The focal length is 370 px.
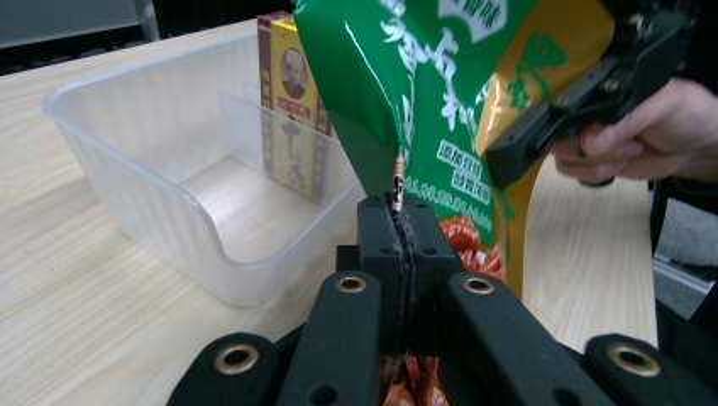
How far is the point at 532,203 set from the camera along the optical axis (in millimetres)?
335

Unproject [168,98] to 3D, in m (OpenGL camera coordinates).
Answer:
(-0.131, 0.072, -0.252)

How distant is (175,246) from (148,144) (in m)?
0.10

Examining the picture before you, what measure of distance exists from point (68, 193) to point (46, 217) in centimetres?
2.4

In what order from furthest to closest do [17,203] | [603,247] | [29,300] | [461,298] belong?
[603,247] → [17,203] → [29,300] → [461,298]

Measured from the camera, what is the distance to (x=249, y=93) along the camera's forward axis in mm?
317

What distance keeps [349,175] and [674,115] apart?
0.625ft

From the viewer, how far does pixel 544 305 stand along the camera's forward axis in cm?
25.2

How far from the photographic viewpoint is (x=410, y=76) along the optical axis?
0.13m

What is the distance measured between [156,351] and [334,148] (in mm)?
156

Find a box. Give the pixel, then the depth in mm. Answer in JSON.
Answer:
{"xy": [292, 109], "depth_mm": 260}

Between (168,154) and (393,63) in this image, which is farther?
(168,154)

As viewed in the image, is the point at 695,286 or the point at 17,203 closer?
the point at 17,203

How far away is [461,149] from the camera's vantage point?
156 mm

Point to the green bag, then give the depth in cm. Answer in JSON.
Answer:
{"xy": [441, 102], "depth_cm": 14.9}

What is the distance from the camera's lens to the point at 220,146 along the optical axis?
31.1 centimetres

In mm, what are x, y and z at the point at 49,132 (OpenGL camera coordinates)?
(-262, 60, -308)

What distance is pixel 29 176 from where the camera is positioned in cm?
26.5

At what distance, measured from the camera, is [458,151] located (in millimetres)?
154
